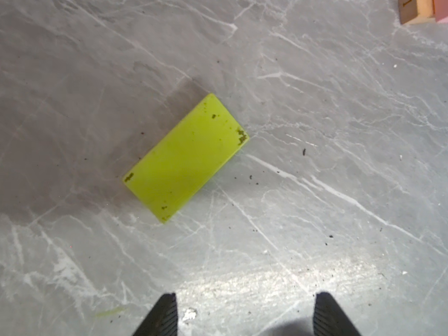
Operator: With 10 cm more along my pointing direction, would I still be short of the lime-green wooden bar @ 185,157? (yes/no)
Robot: No
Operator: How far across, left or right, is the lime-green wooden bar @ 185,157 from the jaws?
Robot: Left by 2.9 cm
